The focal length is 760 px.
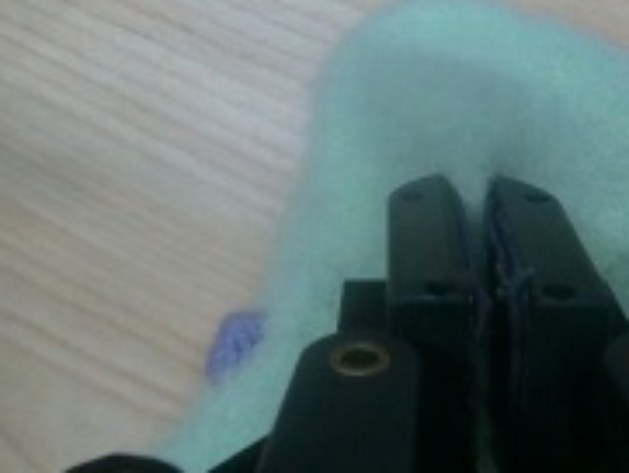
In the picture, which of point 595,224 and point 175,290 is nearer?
point 595,224

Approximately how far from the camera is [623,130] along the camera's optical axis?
91mm

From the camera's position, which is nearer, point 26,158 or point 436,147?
point 436,147

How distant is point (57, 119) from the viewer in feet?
0.54

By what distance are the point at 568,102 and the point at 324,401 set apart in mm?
51

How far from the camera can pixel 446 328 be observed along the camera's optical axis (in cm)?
7.4

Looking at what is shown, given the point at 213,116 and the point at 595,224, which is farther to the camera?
the point at 213,116

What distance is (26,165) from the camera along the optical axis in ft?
0.53

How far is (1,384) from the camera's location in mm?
144

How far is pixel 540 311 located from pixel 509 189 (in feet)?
0.08

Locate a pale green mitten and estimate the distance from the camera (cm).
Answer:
[491, 85], 9.6 cm

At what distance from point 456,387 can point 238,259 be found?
0.08m

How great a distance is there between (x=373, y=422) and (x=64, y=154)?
118mm

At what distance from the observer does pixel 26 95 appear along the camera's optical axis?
16.9cm

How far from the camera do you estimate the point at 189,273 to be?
5.77 inches

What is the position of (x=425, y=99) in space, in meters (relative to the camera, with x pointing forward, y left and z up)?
(0.100, -0.015, 0.018)

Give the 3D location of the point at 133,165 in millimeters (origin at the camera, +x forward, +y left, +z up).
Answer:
(158, 36, 15)

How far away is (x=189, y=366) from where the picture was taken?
0.14 meters
